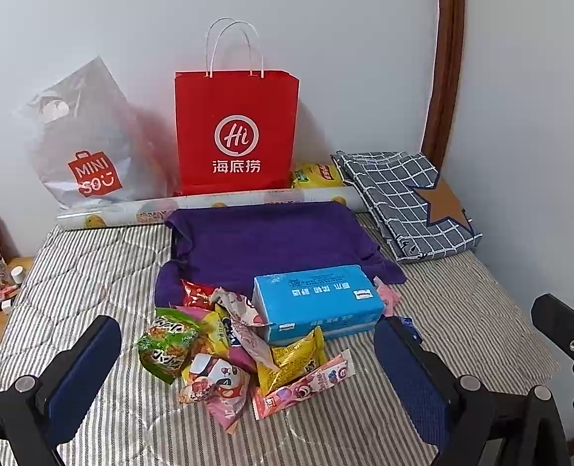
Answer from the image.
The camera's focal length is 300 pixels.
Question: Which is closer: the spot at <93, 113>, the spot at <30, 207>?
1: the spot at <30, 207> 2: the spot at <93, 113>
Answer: 2: the spot at <93, 113>

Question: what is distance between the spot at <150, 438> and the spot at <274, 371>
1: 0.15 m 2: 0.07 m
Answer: 1: 0.15 m

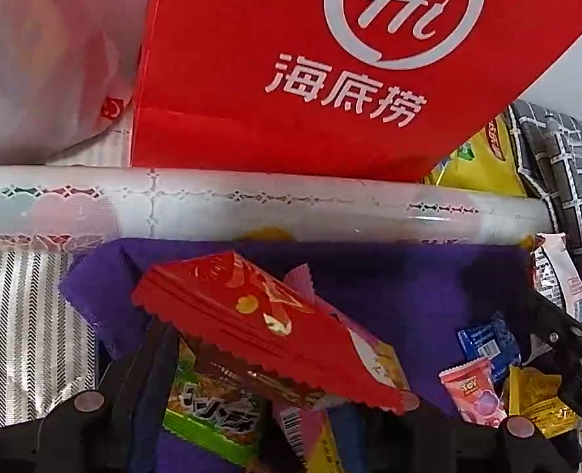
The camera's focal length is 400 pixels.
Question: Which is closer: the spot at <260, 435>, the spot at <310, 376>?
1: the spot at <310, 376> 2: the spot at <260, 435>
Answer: 1: the spot at <310, 376>

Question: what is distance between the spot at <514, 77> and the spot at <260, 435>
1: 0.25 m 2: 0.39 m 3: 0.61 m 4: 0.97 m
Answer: 1: 0.25 m

